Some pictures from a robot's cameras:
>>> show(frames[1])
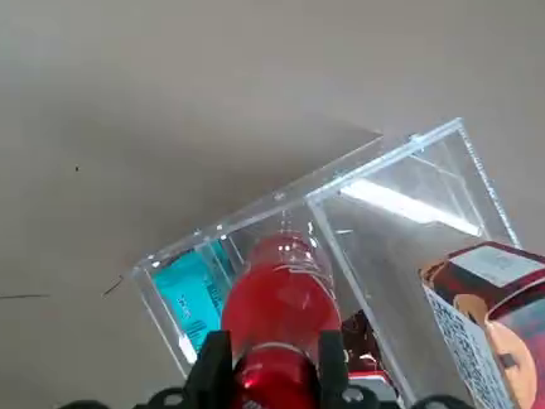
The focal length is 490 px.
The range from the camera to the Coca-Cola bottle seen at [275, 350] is 147 millimetres.
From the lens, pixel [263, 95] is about 386 millimetres away.
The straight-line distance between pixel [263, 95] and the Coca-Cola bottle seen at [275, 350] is 271 millimetres.
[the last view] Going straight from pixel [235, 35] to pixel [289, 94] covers 63 millimetres.
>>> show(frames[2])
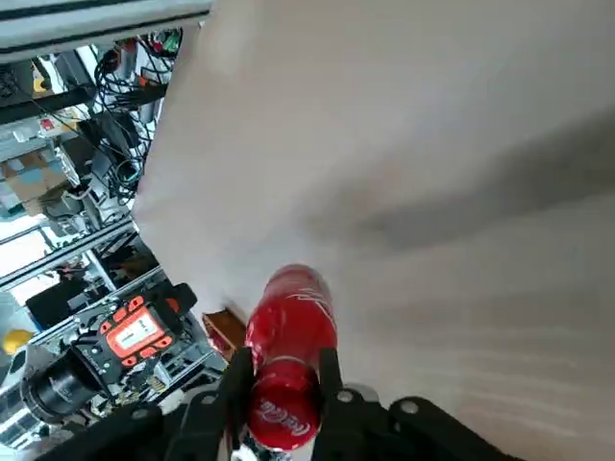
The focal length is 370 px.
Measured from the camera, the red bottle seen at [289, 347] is 167 millimetres away.
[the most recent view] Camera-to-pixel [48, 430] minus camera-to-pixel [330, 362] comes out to 277 millimetres.
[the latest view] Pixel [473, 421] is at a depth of 512 millimetres.
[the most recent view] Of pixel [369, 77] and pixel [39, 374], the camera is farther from pixel [39, 374].
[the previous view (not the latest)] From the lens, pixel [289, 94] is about 385 millimetres away.
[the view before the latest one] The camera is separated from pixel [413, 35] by 377 millimetres.
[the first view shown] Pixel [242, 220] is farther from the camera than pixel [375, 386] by 85 millimetres.
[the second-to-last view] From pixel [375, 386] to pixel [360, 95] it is 215 millimetres.
